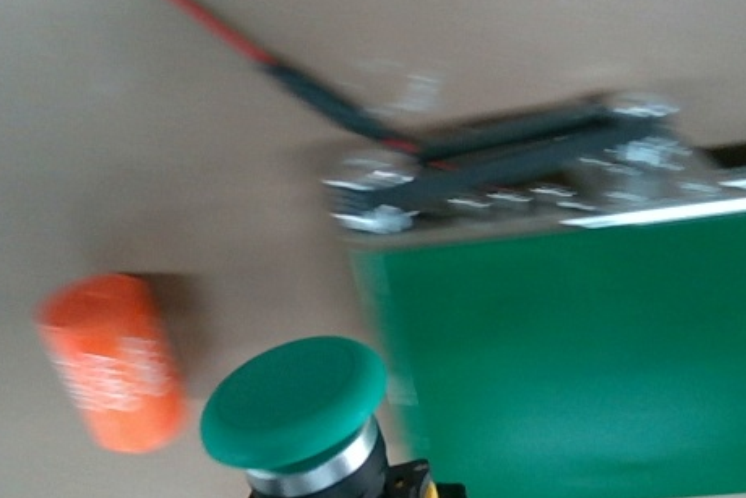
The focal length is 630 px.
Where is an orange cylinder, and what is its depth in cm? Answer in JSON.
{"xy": [99, 326], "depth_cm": 28.3}
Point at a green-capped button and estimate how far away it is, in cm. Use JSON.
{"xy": [305, 394], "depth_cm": 12.8}
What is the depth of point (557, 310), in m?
0.234
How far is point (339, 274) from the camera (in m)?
0.310
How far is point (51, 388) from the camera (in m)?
0.358
